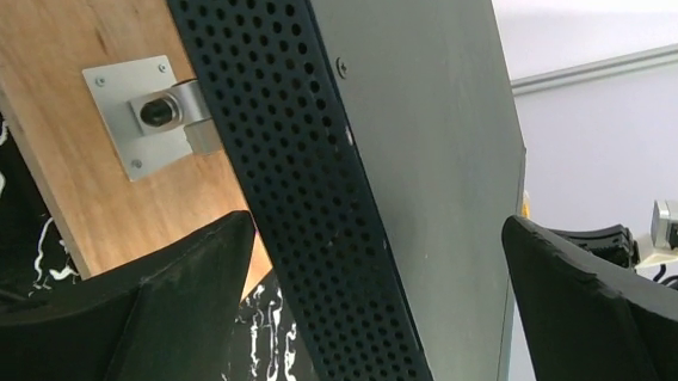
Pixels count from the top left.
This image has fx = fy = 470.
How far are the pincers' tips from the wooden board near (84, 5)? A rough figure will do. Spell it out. Thirty-eight centimetres
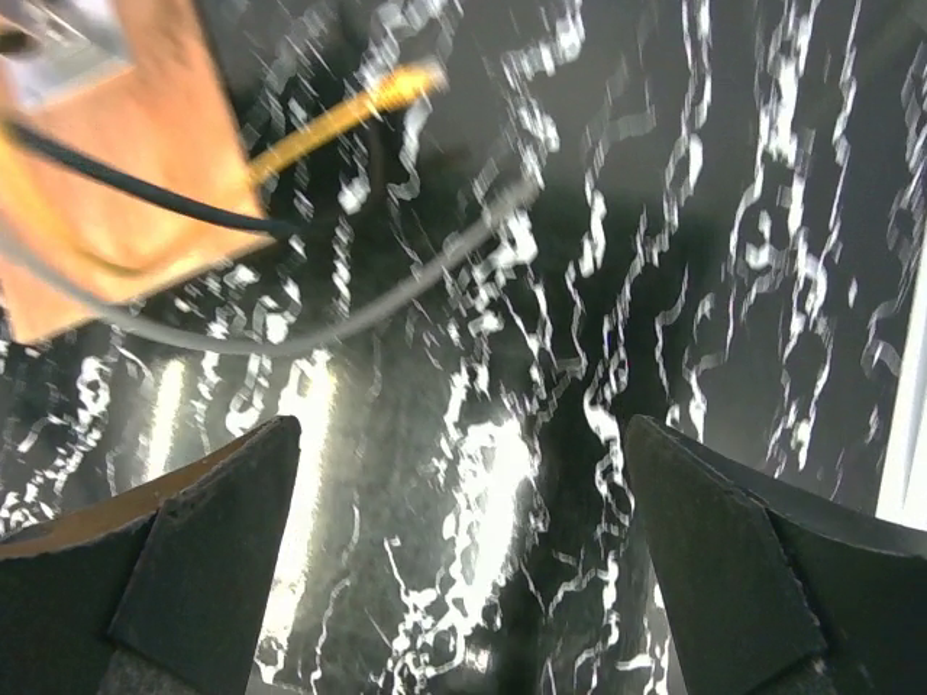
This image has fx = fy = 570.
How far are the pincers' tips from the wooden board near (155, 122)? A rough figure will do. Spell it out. Forty-two centimetres
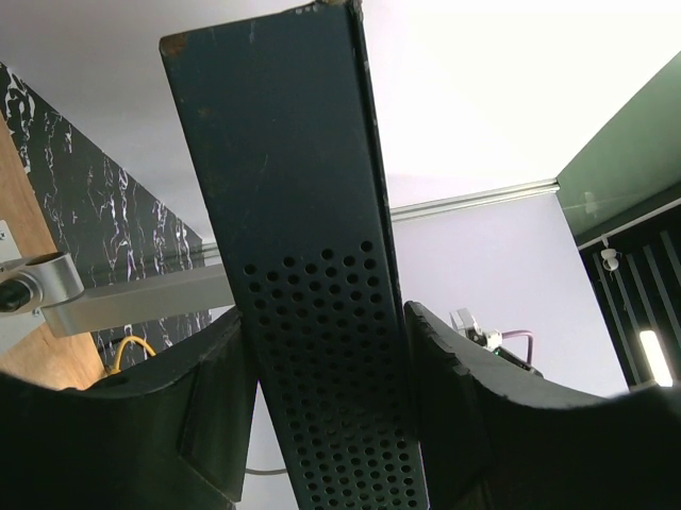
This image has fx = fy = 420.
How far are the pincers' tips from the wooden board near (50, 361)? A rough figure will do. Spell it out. Thirty-eight centimetres
